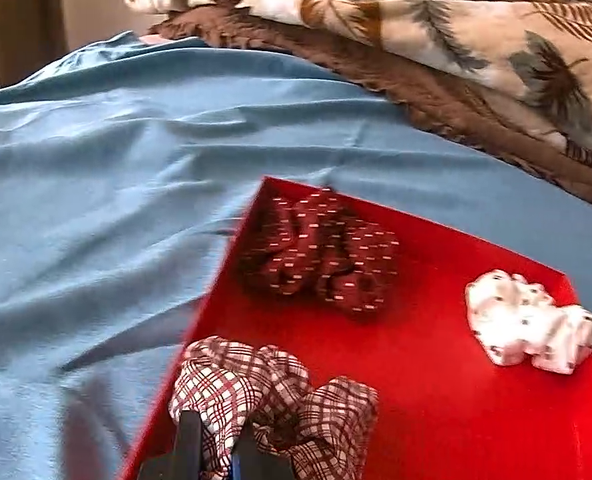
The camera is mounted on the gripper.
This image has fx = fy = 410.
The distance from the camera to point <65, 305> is 186 millimetres.
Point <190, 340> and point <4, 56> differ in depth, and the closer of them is point <190, 340>.
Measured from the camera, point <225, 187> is 309 millimetres away.
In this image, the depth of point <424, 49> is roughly 471 millimetres.
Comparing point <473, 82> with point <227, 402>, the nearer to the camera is point <227, 402>.
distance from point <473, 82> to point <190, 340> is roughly 506 millimetres
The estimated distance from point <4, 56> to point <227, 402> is 1022 millimetres.
